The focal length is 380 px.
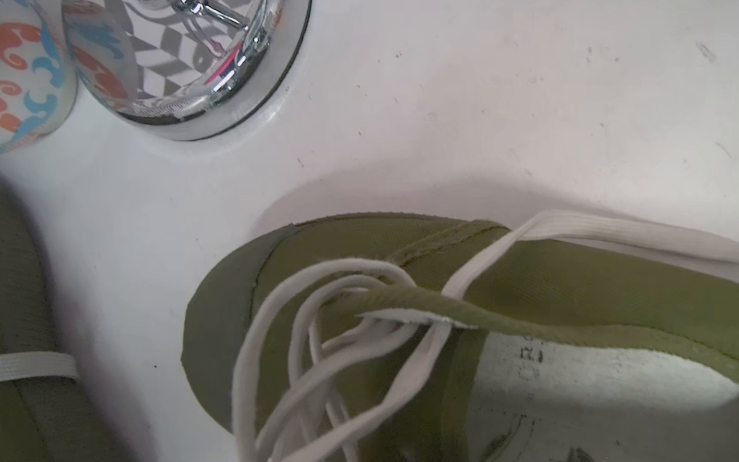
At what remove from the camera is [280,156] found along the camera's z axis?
0.748 ft

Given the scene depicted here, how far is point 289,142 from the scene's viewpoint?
0.743ft

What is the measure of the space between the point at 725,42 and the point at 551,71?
0.238 feet

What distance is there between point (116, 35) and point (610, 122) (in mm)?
263

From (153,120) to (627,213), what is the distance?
0.249m

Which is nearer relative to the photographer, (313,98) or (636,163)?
(636,163)

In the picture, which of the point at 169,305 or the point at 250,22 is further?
the point at 169,305

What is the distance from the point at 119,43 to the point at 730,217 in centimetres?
31.5

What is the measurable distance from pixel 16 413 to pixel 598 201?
279mm

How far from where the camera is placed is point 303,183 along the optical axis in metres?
0.220

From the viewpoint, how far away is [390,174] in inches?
7.77

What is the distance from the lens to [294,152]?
0.224 m

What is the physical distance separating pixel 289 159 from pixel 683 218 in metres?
0.196

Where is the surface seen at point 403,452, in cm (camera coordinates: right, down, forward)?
(1.0, 5.8, 10.6)

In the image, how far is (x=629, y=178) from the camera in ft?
0.480

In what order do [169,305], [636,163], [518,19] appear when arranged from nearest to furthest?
[636,163] < [518,19] < [169,305]

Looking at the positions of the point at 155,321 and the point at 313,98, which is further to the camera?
the point at 155,321

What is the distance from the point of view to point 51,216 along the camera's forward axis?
0.980ft

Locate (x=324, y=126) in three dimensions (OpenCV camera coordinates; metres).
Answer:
(-0.021, -0.052, 0.218)

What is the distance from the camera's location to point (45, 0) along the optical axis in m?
0.315

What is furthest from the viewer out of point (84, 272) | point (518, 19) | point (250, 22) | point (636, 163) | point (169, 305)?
point (84, 272)

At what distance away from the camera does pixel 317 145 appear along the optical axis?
0.717 feet

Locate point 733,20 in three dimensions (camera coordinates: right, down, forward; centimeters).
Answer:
(15.4, -8.5, 13.4)
